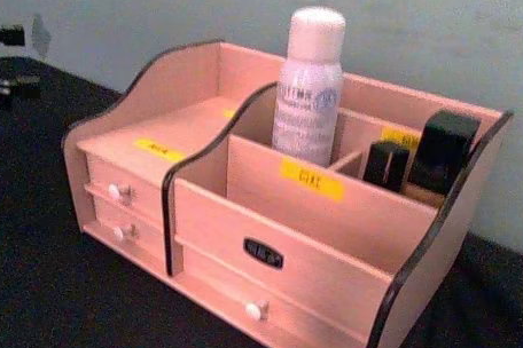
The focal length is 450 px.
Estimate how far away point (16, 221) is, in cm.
40.7
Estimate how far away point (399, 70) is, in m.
0.43
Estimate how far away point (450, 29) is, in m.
0.39
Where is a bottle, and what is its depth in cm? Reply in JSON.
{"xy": [310, 84], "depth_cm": 29.1}
